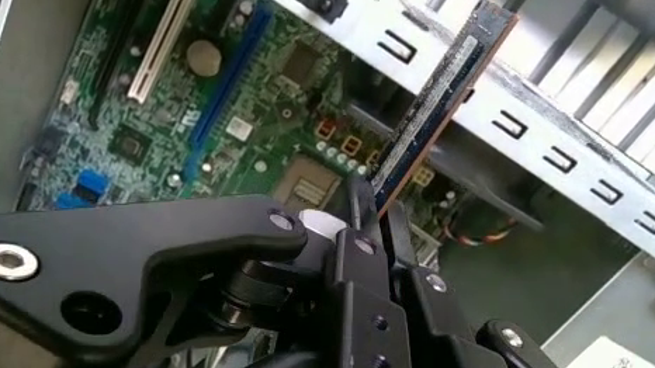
Query: Please, the length of the ram at 440,93? Give it in inches. Round it. Reply in plain English.
Result: It's 2 inches long.
Query: Let me know the depth of the ram at 440,93. Give it in inches. Round it. Reply in plain English.
Result: Somewhere near 5 inches.
